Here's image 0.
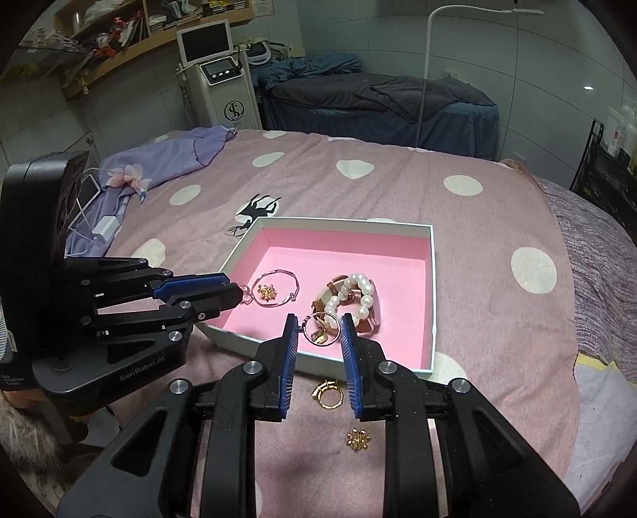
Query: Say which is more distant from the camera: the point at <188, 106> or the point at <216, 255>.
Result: The point at <188, 106>.
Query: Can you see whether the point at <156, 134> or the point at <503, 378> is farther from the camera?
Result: The point at <156, 134>.
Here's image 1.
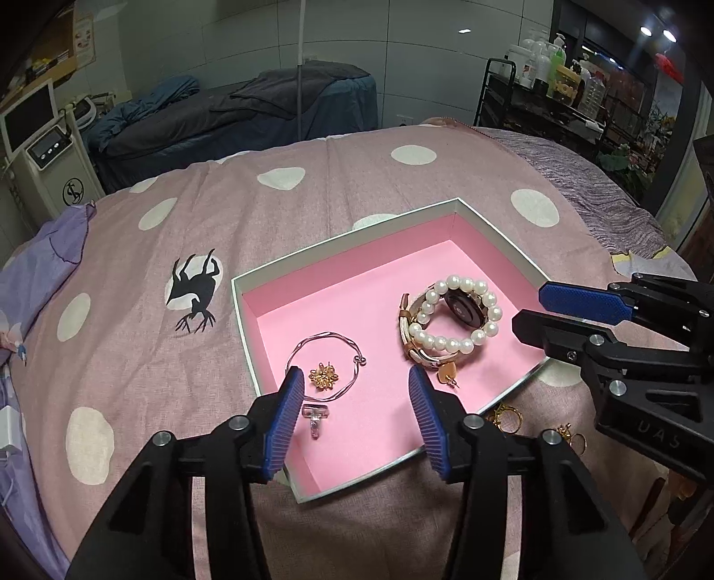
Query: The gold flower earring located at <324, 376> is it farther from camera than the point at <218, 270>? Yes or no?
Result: No.
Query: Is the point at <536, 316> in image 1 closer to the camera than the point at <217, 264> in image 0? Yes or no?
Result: Yes.
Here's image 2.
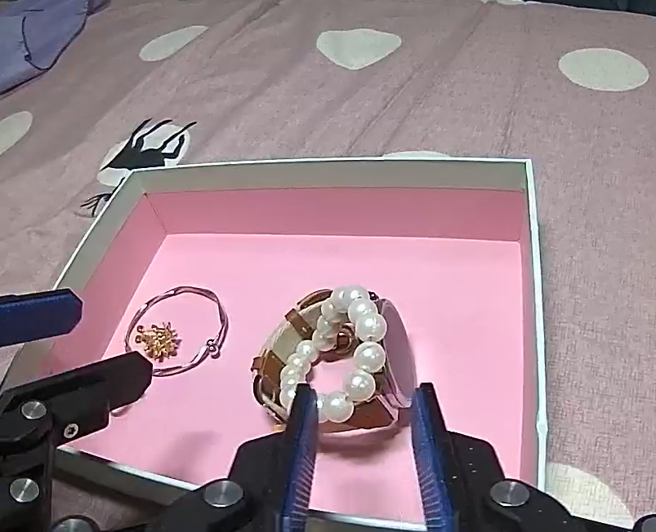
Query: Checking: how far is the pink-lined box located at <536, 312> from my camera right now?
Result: 148mm.
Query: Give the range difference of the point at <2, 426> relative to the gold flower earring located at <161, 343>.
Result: -127mm.
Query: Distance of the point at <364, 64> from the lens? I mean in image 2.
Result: 363mm.
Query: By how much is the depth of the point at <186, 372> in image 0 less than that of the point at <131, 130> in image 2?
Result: 165mm.
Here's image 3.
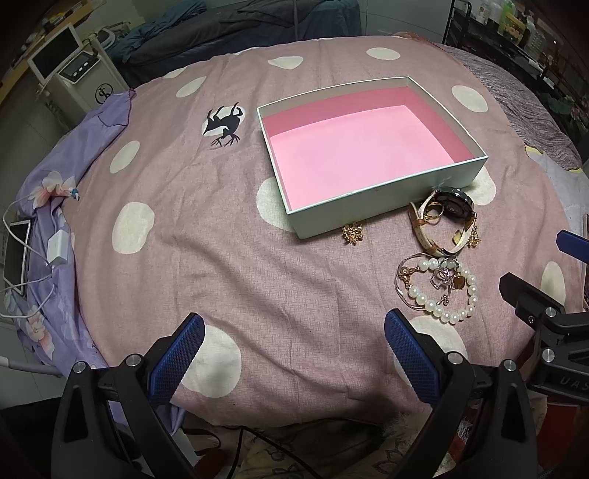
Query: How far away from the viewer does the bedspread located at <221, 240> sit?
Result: 203mm.
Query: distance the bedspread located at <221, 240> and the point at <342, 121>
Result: 202mm.
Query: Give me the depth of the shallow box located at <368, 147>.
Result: 226mm.
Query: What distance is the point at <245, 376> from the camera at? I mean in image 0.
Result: 72mm.
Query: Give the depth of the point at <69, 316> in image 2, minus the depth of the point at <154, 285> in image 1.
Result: -53mm.
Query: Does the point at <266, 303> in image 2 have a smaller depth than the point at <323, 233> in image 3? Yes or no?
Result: No.
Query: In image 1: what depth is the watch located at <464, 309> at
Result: 179mm.
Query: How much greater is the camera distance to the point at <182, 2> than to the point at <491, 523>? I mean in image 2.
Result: 455mm.
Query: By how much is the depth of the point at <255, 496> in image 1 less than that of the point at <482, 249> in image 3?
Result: 38mm.
